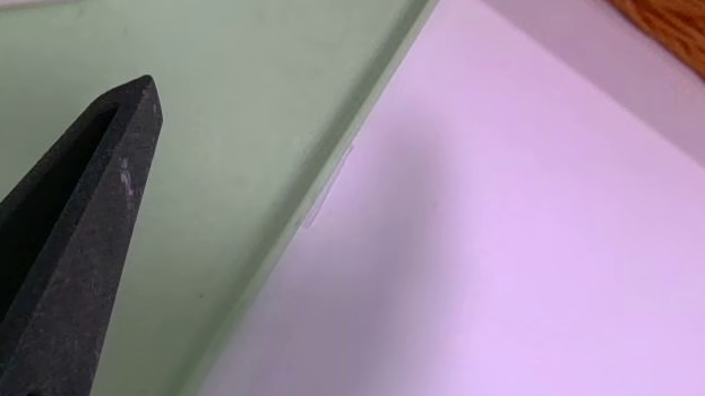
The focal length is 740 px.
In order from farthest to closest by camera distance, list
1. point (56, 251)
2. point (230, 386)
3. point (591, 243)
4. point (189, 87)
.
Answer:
point (591, 243) > point (189, 87) > point (230, 386) > point (56, 251)

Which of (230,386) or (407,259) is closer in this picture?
(230,386)

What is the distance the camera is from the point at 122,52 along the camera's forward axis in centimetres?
19.8

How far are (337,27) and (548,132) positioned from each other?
0.080 metres

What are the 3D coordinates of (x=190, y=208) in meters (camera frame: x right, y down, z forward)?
(-0.041, 0.002, 0.190)

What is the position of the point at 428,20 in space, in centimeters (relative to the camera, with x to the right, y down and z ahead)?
(2.5, -5.7, 23.3)

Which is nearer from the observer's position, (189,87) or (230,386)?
(230,386)

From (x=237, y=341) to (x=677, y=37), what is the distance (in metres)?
0.206

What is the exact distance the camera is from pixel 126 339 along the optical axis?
0.173 m

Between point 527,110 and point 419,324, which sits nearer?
point 419,324

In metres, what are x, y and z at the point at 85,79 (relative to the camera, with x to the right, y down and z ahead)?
(-0.070, -0.031, 0.192)

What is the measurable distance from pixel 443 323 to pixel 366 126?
0.062 meters

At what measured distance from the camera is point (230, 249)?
0.190 meters

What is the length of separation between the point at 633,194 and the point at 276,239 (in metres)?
0.132

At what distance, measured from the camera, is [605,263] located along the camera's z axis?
236 mm

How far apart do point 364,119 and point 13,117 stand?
3.64 inches

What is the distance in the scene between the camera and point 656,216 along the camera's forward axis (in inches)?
9.90

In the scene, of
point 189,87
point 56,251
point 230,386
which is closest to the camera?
point 56,251

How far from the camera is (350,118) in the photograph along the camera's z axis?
0.215 metres

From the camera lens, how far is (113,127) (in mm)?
100

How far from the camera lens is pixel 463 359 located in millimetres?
205

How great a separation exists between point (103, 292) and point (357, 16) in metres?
0.156

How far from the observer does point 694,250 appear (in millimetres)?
252
